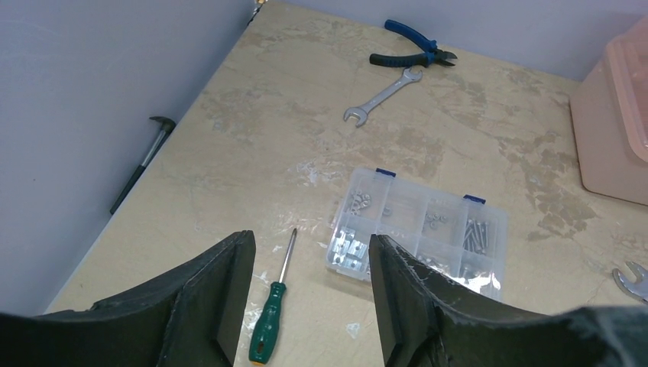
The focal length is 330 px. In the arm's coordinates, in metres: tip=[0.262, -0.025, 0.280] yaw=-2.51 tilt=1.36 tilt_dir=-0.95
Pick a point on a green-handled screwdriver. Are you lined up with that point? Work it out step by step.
Green-handled screwdriver: pixel (266, 328)
Where the gripper would land if lowered straight down: (311, 320)
Gap right in the image ~ -0.049 m
Gap up in the image ~ -0.011 m
Image right, in the arm's axes = (cos(yaw), sin(yaw)) = (cos(-2.51), sin(-2.51)) = (-0.807, -0.590)
Image up, in the arm's axes = (-sin(yaw), cos(yaw)) = (0.590, -0.807)
Move = gap right * image right + gap up * image up = -0.049 * (-0.807, -0.590) + (-0.011) * (0.590, -0.807) = (0.033, 0.038) m
New position = tip + move = (0.262, -0.025) + (0.033, 0.038) = (0.295, 0.013) m
Length of the move = sqrt(0.033**2 + 0.038**2) = 0.050 m
Lined up (within 0.02 m)? 0.050 >= 0.02, so no
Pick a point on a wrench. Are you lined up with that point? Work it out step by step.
Wrench: pixel (358, 111)
Where the gripper would land if lowered straight down: (311, 320)
Gap right in the image ~ 0.067 m
Gap up in the image ~ 0.307 m
Image right, in the arm's axes = (cos(yaw), sin(yaw)) = (cos(-2.51), sin(-2.51)) = (-0.807, -0.590)
Image up, in the arm's axes = (-sin(yaw), cos(yaw)) = (0.590, -0.807)
Move = gap right * image right + gap up * image up = 0.067 * (-0.807, -0.590) + 0.307 * (0.590, -0.807) = (0.127, -0.287) m
New position = tip + move = (0.262, -0.025) + (0.127, -0.287) = (0.389, -0.312) m
Length of the move = sqrt(0.127**2 + (-0.287)**2) = 0.314 m
Lined up (within 0.02 m)? 0.314 >= 0.02, so no
